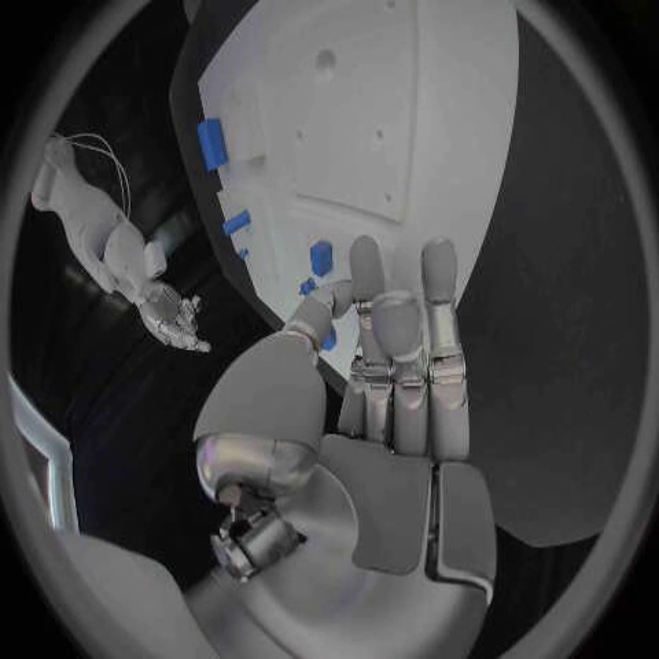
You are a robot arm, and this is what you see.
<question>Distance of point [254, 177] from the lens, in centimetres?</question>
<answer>19.9 cm</answer>
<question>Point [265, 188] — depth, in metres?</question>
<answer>0.196 m</answer>
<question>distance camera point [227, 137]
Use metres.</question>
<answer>0.187 m</answer>
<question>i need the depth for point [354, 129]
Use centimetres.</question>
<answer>9.8 cm</answer>
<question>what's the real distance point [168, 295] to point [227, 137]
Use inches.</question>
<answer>9.4 in</answer>
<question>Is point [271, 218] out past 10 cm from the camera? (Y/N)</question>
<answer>Y</answer>
